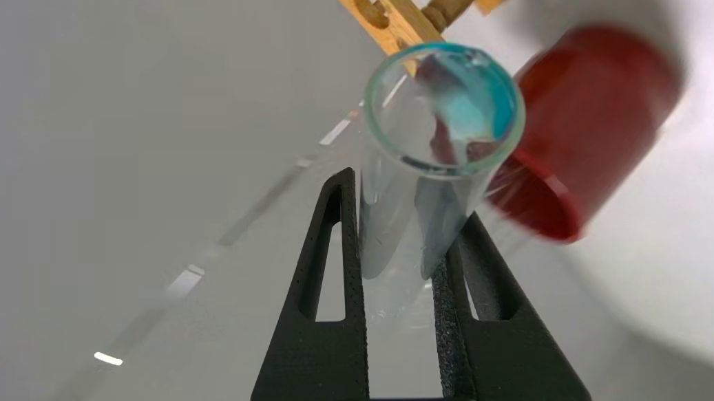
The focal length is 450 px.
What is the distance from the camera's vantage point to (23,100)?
0.34 m

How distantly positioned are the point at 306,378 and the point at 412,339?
1.291ft

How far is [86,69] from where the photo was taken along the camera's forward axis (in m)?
0.35

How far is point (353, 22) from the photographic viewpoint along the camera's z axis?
40.5cm

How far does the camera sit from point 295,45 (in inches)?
15.45

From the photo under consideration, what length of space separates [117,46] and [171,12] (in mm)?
51

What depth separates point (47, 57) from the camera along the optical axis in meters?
0.35

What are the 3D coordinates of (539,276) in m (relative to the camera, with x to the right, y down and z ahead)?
(0.197, 0.082, 0.478)

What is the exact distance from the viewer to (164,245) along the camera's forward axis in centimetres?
38.0

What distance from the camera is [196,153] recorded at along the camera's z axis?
0.38 m

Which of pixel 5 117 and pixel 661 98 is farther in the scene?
pixel 5 117

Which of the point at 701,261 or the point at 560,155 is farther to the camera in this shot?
the point at 701,261

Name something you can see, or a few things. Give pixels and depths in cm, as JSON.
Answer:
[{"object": "red cup", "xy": [580, 134], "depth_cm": 20.0}, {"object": "rack", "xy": [399, 4], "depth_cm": 18.6}]

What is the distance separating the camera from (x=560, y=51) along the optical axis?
0.736 ft

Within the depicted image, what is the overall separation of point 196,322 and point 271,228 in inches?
4.17

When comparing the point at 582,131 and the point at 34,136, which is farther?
the point at 34,136

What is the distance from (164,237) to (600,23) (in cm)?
35.0

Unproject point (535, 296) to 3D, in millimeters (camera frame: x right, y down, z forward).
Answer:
(193, 104, 480)
